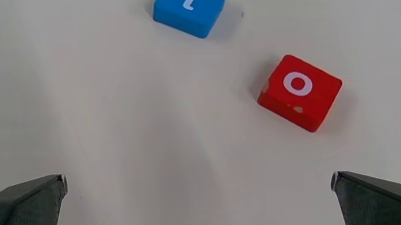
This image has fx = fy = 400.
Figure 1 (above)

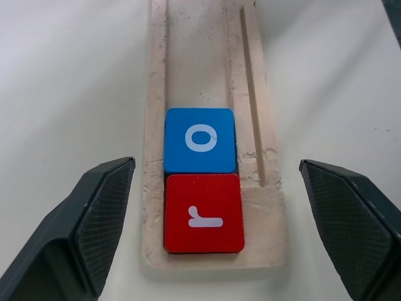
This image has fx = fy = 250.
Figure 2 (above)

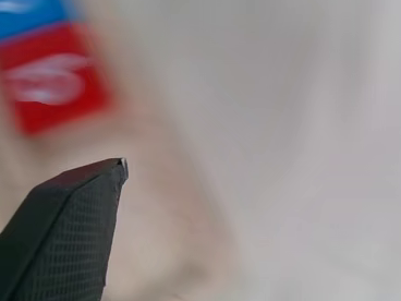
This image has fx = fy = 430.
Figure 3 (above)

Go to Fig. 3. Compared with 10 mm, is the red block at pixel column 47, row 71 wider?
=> Yes.
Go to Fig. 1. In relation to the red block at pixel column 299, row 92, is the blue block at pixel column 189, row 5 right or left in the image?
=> Left.
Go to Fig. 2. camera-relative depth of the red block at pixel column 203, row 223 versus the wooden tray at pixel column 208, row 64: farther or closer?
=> Closer.
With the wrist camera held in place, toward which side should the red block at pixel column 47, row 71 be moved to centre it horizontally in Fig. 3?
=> Right.
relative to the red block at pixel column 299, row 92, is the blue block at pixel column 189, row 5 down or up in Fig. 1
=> Up.
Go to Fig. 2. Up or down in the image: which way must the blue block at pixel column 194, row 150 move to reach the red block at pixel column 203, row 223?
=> Down.
